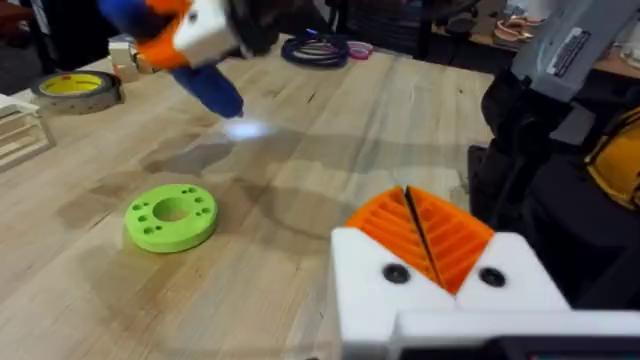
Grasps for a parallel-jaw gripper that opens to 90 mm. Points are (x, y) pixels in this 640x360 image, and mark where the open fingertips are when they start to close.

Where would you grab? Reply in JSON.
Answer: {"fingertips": [[174, 219], [228, 219]]}

